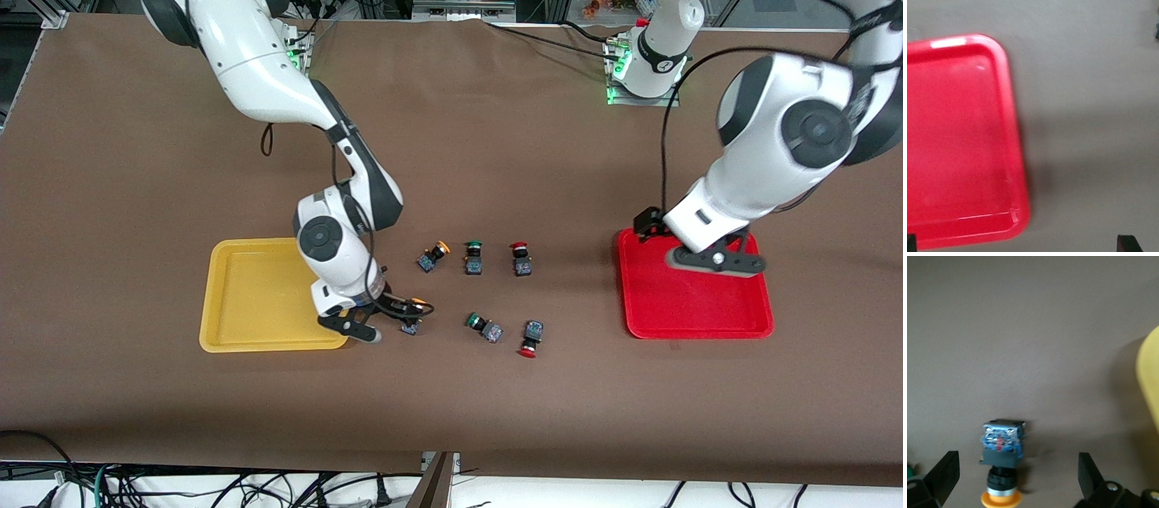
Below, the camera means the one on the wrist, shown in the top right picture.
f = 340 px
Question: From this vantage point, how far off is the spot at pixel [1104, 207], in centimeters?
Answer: ~46.4 centimeters

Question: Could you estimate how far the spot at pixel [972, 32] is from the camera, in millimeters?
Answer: ~424 millimeters

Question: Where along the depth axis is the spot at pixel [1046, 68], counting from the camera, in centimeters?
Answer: ~43.1 centimeters

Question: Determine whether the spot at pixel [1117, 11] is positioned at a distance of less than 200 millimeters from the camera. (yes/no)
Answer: no

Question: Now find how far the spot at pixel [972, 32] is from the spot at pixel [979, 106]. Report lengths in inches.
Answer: ~3.7 inches

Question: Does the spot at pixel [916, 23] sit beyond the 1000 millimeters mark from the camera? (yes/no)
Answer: no

